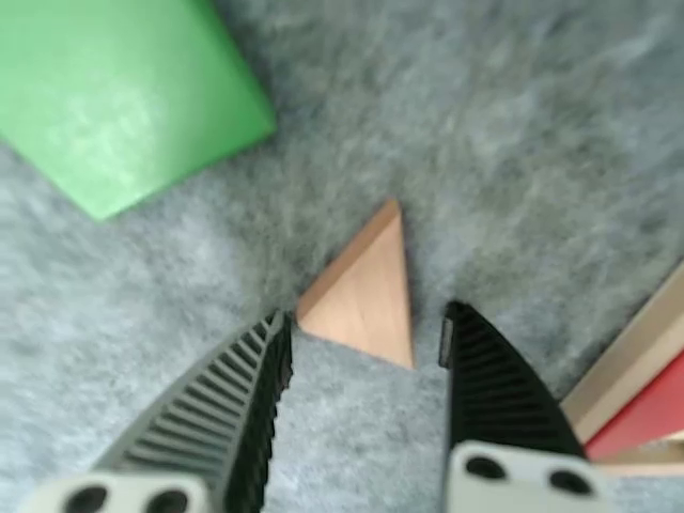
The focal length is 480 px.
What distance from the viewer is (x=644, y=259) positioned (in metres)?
0.110

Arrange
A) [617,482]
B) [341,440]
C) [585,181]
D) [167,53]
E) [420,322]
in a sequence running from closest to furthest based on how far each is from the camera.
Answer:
[167,53] → [585,181] → [420,322] → [341,440] → [617,482]

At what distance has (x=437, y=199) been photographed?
0.095 m

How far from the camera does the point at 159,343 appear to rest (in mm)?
119

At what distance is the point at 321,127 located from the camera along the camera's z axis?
0.084 meters

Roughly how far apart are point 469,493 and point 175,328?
3.02 inches

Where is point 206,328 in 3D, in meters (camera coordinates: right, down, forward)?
(-0.032, 0.017, 0.117)

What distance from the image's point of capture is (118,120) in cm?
7.0

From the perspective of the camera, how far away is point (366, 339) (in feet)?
0.368

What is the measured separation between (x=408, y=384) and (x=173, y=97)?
100 mm

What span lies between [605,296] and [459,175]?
55 mm

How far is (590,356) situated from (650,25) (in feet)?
0.289

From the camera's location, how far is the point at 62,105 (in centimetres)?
6.8

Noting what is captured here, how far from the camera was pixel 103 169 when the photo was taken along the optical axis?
0.246 ft

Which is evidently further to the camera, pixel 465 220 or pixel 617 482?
pixel 617 482

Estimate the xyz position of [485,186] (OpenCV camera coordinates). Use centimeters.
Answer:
(2.8, -1.4, 9.4)

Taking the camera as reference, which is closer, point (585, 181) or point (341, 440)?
point (585, 181)
